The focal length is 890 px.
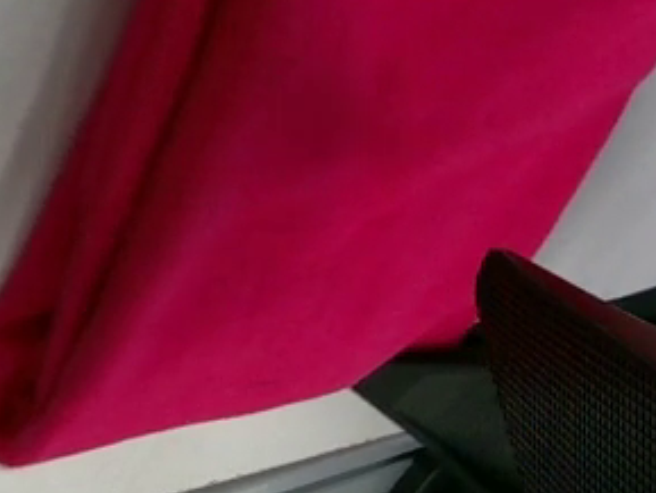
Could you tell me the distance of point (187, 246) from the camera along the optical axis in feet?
0.470

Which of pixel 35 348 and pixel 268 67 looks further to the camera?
pixel 35 348

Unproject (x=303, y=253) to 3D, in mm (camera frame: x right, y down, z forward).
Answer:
(-5, 1, 168)

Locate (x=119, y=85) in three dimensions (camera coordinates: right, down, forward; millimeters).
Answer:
(-33, -25, 135)

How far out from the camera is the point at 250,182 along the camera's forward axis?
0.478ft

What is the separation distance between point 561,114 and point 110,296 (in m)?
0.100

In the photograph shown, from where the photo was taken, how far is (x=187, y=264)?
146mm

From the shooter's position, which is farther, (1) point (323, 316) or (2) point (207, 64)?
(1) point (323, 316)

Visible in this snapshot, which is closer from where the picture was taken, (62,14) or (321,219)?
(62,14)

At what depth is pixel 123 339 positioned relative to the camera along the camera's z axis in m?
0.152

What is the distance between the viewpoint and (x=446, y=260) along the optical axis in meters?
0.210

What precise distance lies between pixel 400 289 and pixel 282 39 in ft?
0.285

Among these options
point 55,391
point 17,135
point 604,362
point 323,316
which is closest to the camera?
point 604,362

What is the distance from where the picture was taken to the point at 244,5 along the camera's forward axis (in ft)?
0.420

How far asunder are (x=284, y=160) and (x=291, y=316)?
43 mm

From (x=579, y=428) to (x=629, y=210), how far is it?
0.251 metres

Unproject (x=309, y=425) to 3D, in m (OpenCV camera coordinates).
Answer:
(-0.006, 0.056, 0.289)

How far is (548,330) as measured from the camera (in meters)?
0.130

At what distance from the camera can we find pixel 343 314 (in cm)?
19.5

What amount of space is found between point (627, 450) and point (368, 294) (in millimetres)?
94

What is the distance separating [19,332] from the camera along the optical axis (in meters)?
0.158

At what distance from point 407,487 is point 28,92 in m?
0.313

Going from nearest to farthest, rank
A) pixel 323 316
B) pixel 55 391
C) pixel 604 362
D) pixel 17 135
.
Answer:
pixel 604 362, pixel 17 135, pixel 55 391, pixel 323 316
